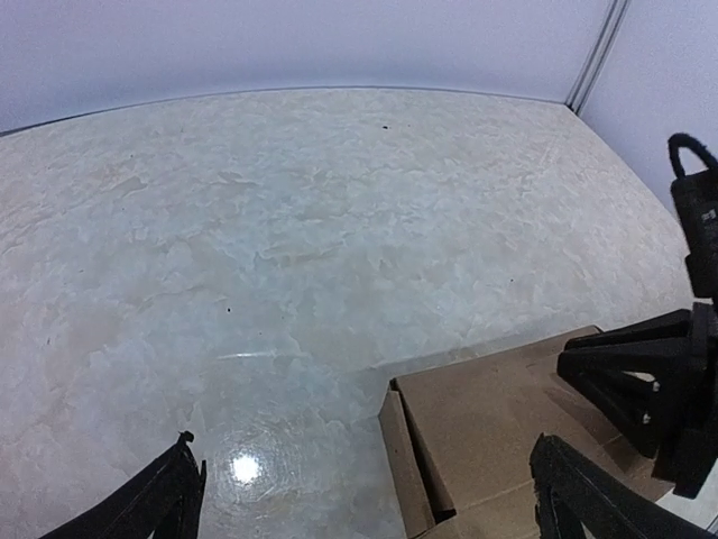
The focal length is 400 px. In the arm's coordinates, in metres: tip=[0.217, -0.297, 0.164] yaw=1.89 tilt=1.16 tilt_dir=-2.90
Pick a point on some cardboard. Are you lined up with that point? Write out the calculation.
Cardboard: pixel (462, 423)
Going straight down, the gripper lands at: (321, 513)
Error right in the picture ≈ 0.072 m
Error up in the picture ≈ 0.043 m
Picture right, in the arm's axes = (cos(yaw), sin(yaw)) = (cos(1.89), sin(1.89)) = (-0.314, 0.949)
Picture up, in the arm's axes = (-sin(yaw), cos(yaw)) = (-0.949, -0.314)
Move = error right × picture right + error up × picture up = 0.072 × (-0.314, 0.949) + 0.043 × (-0.949, -0.314) = (-0.063, 0.055) m
New position = tip + move = (0.217, -0.297) + (-0.063, 0.055) = (0.154, -0.242) m
Distance to move = √((-0.063)² + 0.055²) = 0.084 m
Lined up (within 0.02 m)? 0.084 ≥ 0.02, so no
